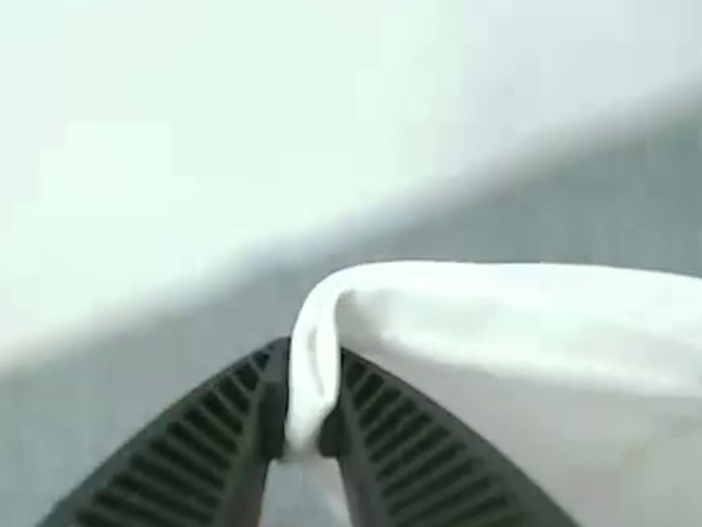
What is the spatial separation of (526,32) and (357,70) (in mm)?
124

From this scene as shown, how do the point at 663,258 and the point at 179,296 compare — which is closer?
the point at 663,258

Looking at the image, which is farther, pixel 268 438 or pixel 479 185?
pixel 479 185

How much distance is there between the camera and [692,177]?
52.8cm

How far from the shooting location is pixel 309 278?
0.59 m

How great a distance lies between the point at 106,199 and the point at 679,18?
1.461 ft

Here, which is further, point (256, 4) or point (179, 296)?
point (179, 296)

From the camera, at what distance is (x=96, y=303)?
2.089 feet

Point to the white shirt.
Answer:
(552, 344)

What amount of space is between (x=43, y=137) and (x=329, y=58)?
0.21m

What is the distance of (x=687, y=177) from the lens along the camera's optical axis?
1.736 ft

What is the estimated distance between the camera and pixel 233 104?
53.1 centimetres

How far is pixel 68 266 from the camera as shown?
1.990 ft

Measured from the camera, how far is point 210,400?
113 mm

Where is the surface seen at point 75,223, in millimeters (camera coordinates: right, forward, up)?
(-214, 580, 31)

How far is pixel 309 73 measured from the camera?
0.52 m

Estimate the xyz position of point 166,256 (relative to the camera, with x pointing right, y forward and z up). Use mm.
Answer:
(-152, 613, 6)

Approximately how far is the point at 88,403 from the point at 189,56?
27.7 centimetres
